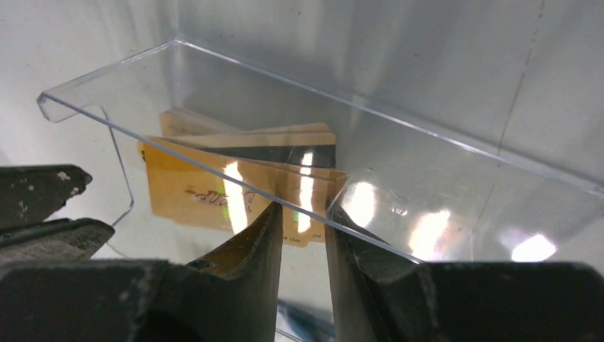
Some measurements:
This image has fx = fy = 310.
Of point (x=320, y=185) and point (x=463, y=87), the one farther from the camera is point (x=320, y=185).
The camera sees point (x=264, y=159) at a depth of 13.2 centimeters.
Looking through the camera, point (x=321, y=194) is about 13.6 centimeters away.
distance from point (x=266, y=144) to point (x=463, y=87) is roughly 7.9 centimeters
